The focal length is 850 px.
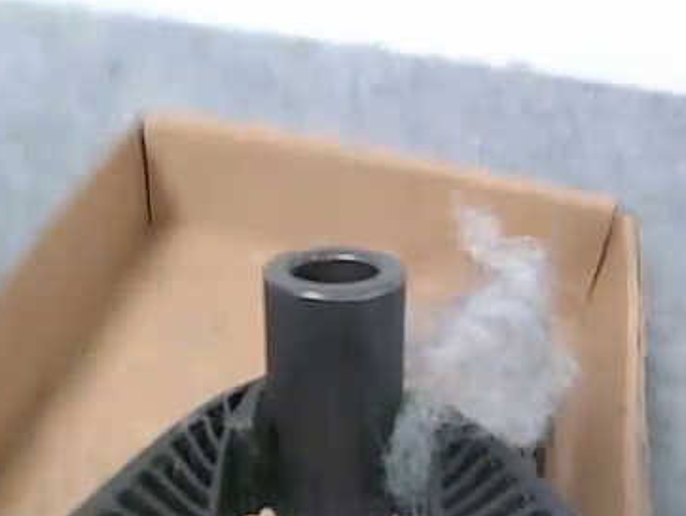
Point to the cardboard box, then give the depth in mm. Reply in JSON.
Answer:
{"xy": [29, 406], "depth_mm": 264}

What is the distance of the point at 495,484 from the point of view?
0.100 metres

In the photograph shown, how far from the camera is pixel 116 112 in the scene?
395 millimetres

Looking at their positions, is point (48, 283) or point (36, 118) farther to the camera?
point (36, 118)

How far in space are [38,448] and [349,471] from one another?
170mm

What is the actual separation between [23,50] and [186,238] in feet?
0.590

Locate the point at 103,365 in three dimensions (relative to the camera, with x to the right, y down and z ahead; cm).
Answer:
(-7.7, 3.5, 28.2)

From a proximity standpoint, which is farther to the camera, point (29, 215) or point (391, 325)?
point (29, 215)

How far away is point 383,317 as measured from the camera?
0.110 m

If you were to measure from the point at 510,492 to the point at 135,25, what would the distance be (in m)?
0.422

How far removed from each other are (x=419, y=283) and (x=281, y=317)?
0.206m

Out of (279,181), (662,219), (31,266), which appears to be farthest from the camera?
(662,219)

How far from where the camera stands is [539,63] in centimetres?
46.2

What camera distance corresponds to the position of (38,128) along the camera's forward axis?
1.254ft

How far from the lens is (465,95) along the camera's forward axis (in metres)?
0.426

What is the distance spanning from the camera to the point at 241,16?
1.589 ft

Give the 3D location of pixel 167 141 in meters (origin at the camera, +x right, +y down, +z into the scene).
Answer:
(-0.063, -0.042, 0.311)

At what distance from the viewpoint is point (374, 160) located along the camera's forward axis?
29.6 cm
